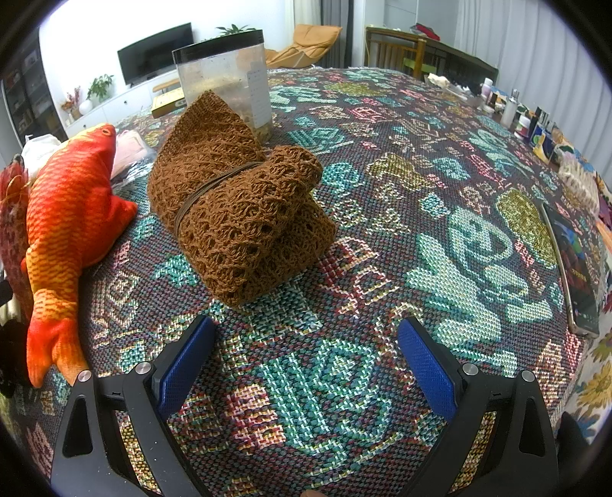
Q1. please estimate depth for the spot at pixel 376,268
Give it in centimeters. A rough figure will do.
A1. 13 centimeters

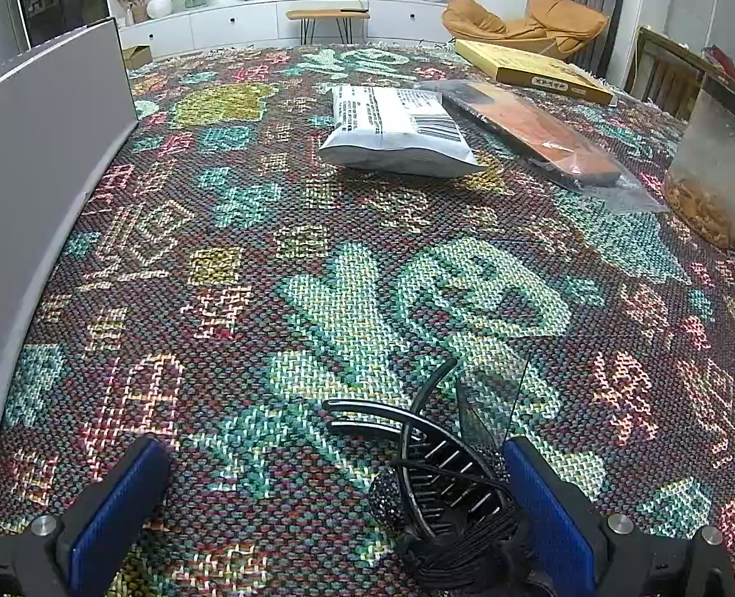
Q2. please estimate depth for the spot at pixel 577,149
Give it in centimeters. A rough figure will do.
A2. 23 centimeters

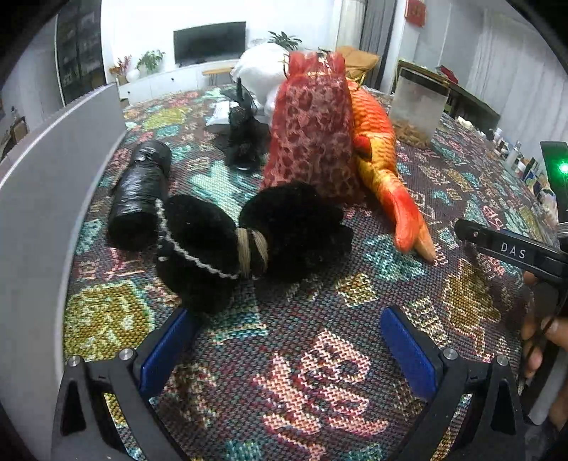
Q3. please estimate depth for the spot at pixel 130,254
Give it in centimeters. A rough figure will do.
A3. 13 centimeters

